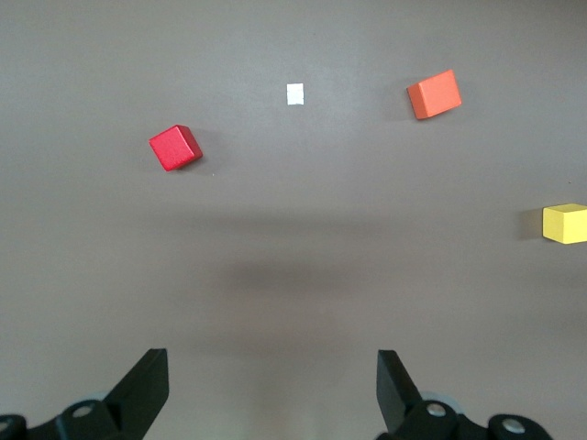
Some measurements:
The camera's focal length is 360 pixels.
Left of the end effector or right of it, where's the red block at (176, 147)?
The side of the gripper that the red block at (176, 147) is on is the left.
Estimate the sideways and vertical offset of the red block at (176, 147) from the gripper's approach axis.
The alignment correction needed for the red block at (176, 147) in the gripper frame is 15.3 centimeters left and 13.8 centimeters up.
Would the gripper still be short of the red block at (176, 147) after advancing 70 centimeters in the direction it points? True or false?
false
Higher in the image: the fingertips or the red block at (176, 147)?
The red block at (176, 147) is higher in the image.
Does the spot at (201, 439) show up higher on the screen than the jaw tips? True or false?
False.
